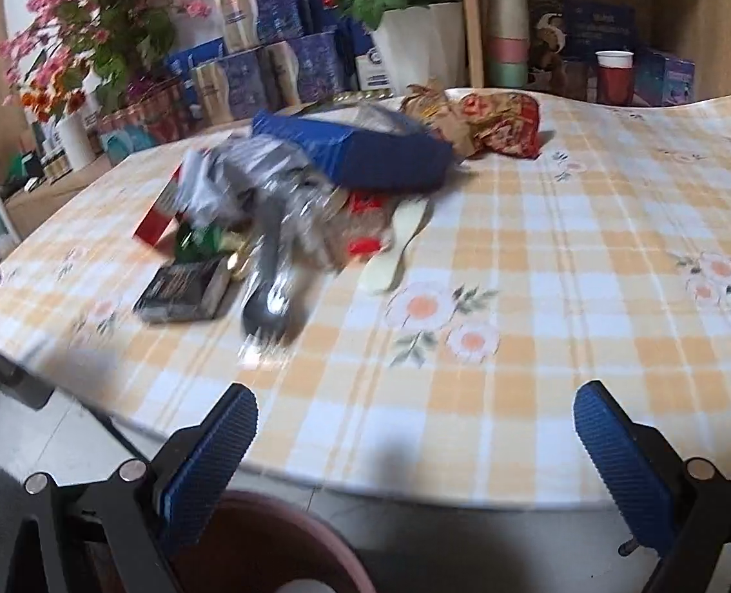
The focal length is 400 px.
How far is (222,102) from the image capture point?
0.854 metres

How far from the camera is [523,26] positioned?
1.601 feet

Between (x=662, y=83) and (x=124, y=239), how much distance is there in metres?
0.869

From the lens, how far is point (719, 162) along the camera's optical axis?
306mm

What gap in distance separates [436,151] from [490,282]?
0.455 ft

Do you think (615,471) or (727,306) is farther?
(727,306)

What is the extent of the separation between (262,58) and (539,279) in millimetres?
842

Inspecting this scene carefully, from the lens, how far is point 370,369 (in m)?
0.197

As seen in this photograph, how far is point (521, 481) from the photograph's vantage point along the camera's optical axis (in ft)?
0.449

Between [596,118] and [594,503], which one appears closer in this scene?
[594,503]

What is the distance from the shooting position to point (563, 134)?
38.9cm

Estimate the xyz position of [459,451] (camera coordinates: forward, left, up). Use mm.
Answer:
(153, -38, -65)

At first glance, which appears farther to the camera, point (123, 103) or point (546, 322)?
point (123, 103)

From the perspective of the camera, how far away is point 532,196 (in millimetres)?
300

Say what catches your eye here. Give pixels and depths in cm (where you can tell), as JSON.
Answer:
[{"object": "brown bin", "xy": [352, 581]}, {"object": "checked tablecloth", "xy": [577, 277], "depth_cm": 21.6}]

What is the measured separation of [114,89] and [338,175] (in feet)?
3.873

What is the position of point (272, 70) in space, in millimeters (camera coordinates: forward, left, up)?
(808, 235, 523)

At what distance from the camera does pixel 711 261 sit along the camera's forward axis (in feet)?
0.649
